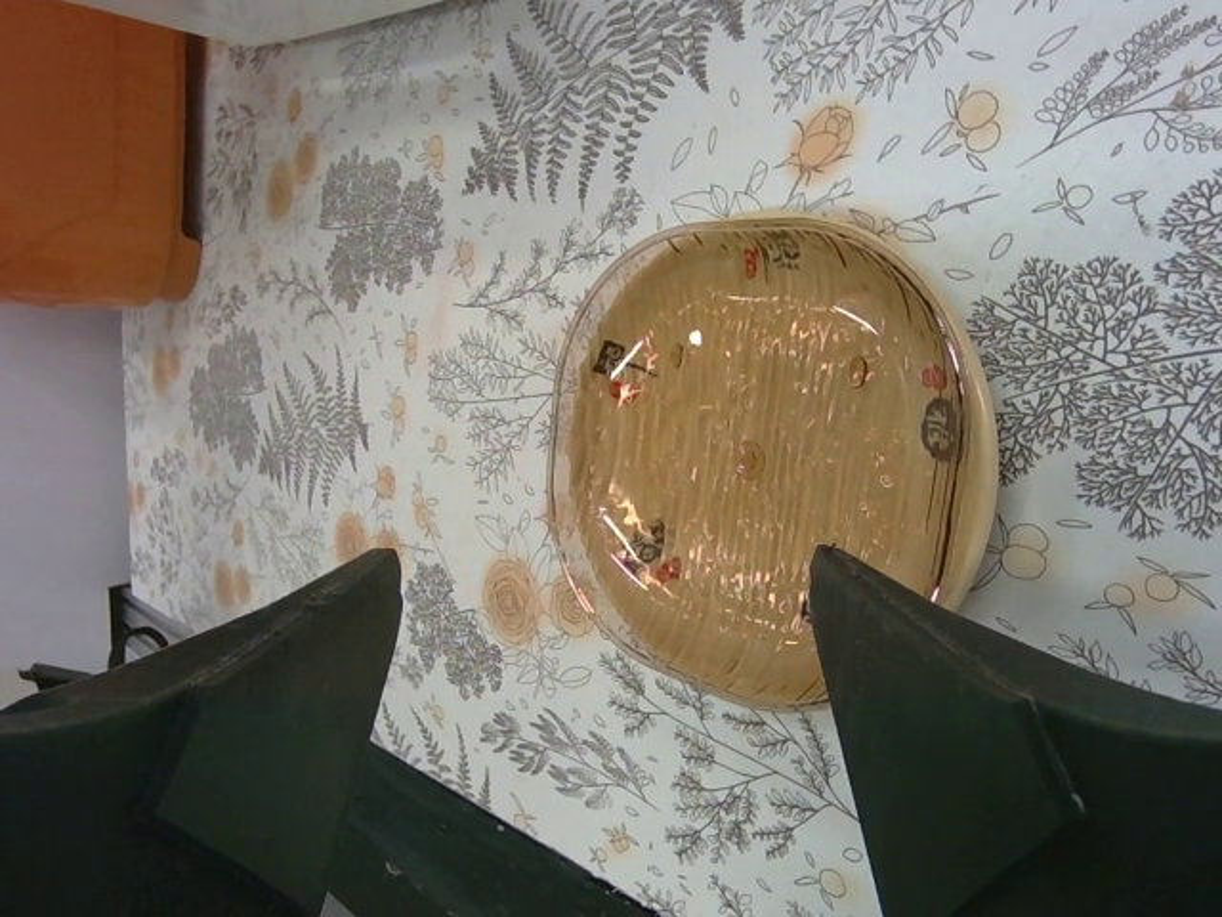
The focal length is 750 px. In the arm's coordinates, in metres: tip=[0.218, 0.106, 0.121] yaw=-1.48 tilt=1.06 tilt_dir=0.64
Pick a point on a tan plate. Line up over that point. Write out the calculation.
Tan plate: at (774, 396)
Where the gripper would land: (844, 522)
Error right in the picture ≈ -0.024 m
Error up in the picture ≈ 0.039 m
Picture right, in the arm's axes = (cos(yaw), sin(yaw)) = (cos(-1.48), sin(-1.48)) = (0.091, -0.996)
Picture up, in the arm's axes = (-sin(yaw), cos(yaw)) = (0.996, 0.091)
Move = error right * picture right + error up * picture up = -0.024 * (0.091, -0.996) + 0.039 * (0.996, 0.091) = (0.037, 0.027) m
Goal = tip + move = (0.218, 0.106) + (0.037, 0.027) = (0.255, 0.133) m
Length of the move = sqrt(0.037^2 + 0.027^2) = 0.046 m
Lined up already (within 0.02 m)? 0.046 >= 0.02, so no
